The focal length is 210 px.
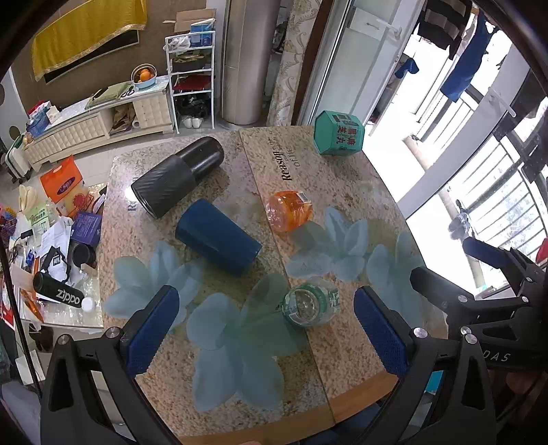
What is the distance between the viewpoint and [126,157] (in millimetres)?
398

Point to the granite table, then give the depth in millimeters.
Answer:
(342, 191), 434 millimeters

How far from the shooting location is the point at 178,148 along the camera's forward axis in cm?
42.8

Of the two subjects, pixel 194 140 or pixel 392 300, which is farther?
pixel 194 140

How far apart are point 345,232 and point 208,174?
0.930 ft

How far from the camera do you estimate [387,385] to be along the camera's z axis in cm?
25.3

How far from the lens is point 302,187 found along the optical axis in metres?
0.421

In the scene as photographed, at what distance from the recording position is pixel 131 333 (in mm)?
66

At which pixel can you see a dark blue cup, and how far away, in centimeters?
(217, 237), 27.8 centimeters

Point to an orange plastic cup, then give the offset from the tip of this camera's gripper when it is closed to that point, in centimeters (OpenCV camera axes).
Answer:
[288,211], offset (2.9, -5.9, 18.4)

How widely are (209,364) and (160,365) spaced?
77mm

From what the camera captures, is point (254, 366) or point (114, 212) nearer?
point (254, 366)

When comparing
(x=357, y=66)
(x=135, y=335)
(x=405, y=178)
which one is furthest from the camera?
(x=405, y=178)

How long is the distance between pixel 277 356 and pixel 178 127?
69.64 inches

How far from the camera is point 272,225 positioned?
0.359 meters

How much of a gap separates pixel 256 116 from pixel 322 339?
170.9 centimetres

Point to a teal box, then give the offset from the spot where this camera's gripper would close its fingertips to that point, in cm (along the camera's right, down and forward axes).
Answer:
(338, 136), offset (15.1, -23.2, 28.0)

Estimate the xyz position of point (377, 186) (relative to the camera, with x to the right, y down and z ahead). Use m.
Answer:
(0.267, -0.101, 0.464)

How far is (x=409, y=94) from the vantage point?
4.605 ft

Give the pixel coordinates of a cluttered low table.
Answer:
(65, 259)

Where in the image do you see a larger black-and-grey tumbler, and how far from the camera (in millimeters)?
(178,181), 314 millimeters

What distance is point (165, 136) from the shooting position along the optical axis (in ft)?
4.761

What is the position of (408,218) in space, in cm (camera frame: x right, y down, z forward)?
(60.1, -3.9, 76.7)
